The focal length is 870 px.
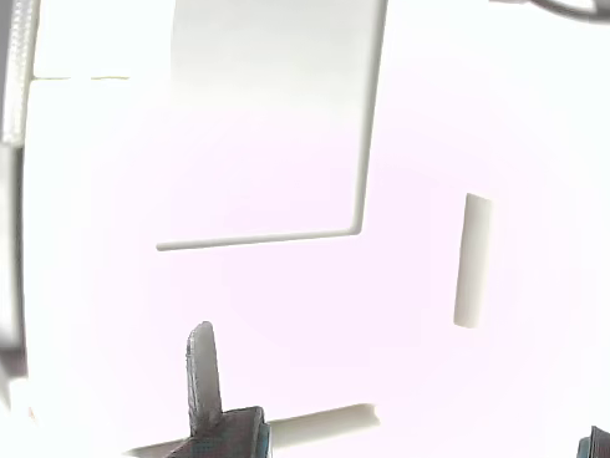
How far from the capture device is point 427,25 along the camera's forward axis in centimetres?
29.1

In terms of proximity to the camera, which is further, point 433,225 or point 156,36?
point 433,225

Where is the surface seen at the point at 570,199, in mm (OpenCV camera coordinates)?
(133, -16, 415)

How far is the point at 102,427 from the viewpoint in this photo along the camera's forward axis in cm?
25.6

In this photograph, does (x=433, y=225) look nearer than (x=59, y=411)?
No

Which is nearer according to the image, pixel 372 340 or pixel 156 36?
pixel 156 36

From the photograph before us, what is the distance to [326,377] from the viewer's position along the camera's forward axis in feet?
0.978

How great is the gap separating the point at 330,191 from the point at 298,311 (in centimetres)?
4.1

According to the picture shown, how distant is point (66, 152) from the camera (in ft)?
0.768

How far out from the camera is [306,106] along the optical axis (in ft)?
0.901

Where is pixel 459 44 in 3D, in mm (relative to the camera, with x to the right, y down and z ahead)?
(56, -68, 301)

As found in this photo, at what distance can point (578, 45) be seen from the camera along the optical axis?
33.8cm

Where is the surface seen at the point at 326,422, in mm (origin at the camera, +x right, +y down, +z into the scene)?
(7, 68, 298)

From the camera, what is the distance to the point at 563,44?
33.2 cm

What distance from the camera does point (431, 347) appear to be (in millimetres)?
322

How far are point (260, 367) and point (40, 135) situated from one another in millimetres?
108

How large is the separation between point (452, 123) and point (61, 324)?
15.6 cm

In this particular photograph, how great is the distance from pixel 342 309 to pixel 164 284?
6.9 cm

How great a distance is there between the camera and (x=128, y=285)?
24.9 centimetres

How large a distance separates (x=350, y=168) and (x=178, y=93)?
6.9 centimetres
